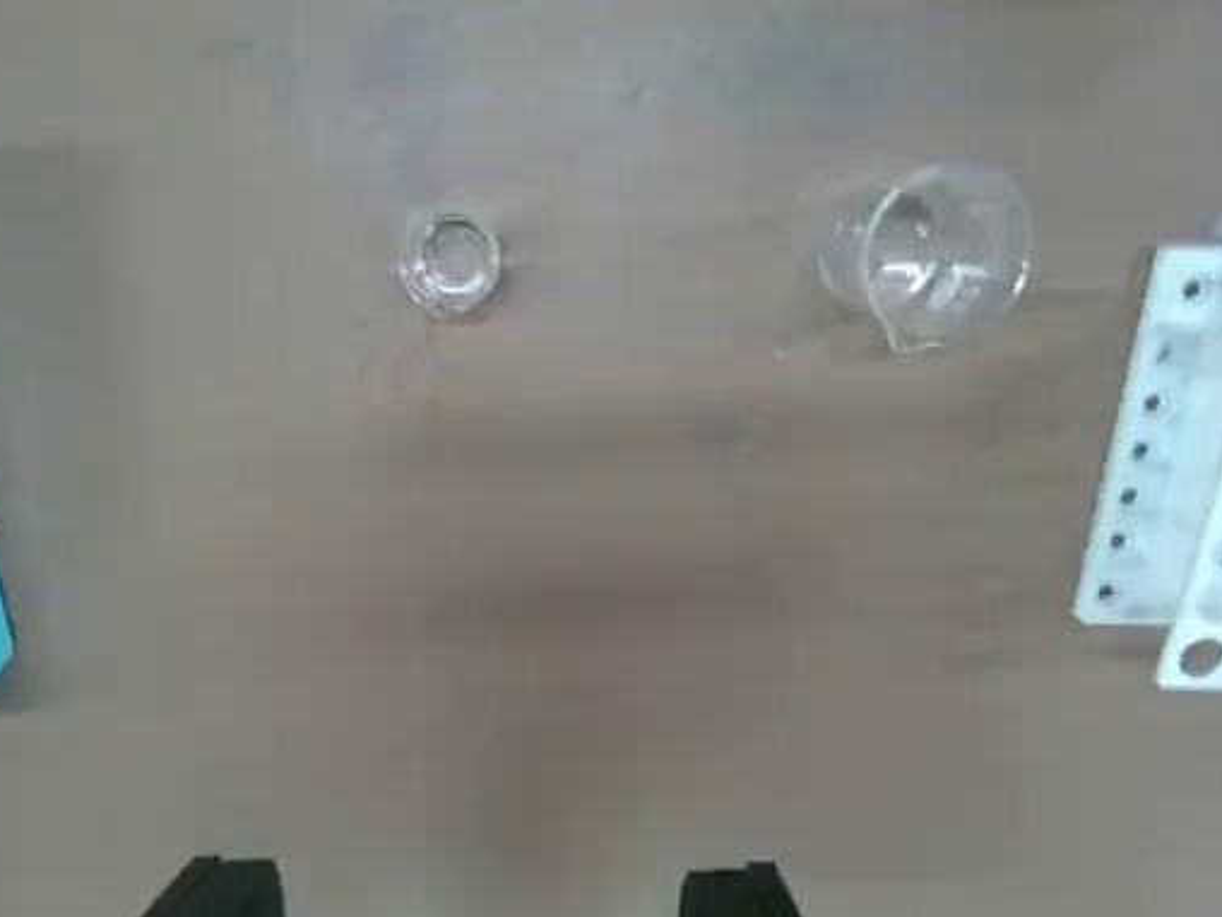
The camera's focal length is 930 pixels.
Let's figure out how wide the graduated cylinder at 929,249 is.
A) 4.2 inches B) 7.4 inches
A) 4.2 inches
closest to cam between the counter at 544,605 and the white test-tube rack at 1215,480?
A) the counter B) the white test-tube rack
B) the white test-tube rack
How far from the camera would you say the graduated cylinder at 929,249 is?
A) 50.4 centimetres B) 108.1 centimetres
A) 50.4 centimetres
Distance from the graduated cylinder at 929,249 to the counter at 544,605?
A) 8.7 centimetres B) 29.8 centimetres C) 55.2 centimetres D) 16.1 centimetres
B) 29.8 centimetres
